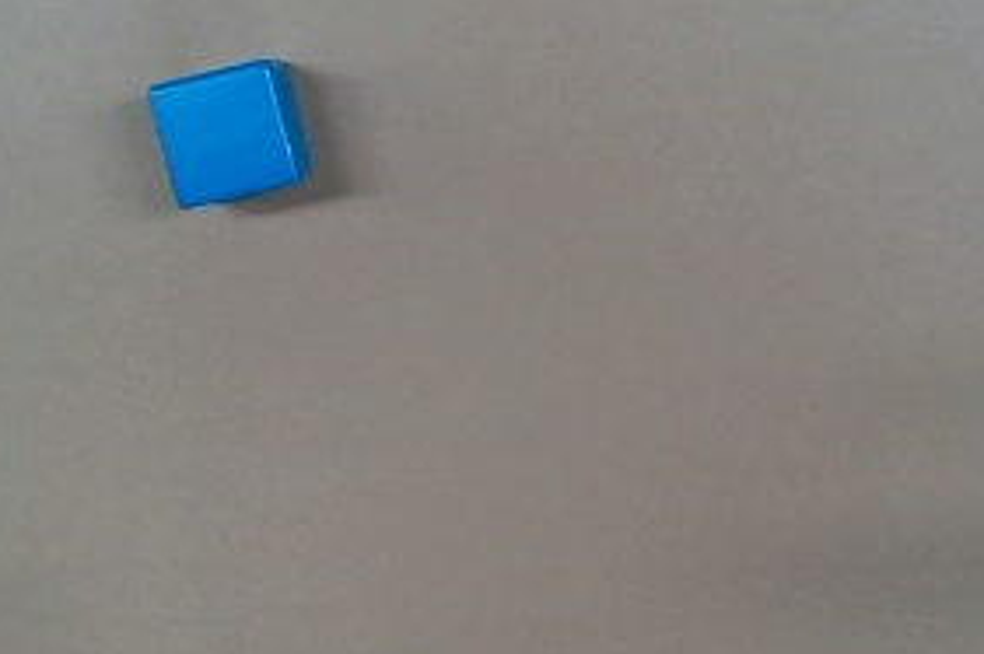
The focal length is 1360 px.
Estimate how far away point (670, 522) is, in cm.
61.1
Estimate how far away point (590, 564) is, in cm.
61.4
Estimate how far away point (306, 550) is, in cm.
61.2
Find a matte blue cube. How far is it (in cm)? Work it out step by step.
Position in the image: (232, 138)
Endpoints: (161, 151), (300, 116)
Size in pixels = √((300 − 161)² + (151 − 116)²) = 143 px
Actual size ≈ 5.6 cm
Distance from the camera = focal length × actual size / size in pixels = 1360 × 5.6 / 143 = 53.3 cm
